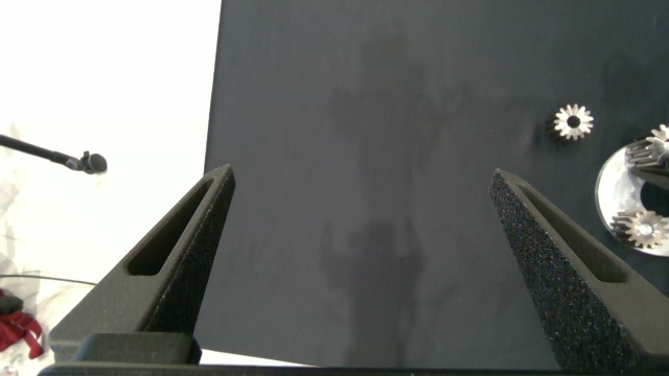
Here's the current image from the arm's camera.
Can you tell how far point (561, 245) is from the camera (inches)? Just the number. 3.4
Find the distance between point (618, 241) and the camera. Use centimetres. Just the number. 39.9
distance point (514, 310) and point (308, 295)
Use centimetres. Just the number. 25.7
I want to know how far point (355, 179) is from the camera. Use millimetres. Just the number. 450
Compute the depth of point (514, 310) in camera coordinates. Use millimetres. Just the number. 412
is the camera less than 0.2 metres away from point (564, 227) yep
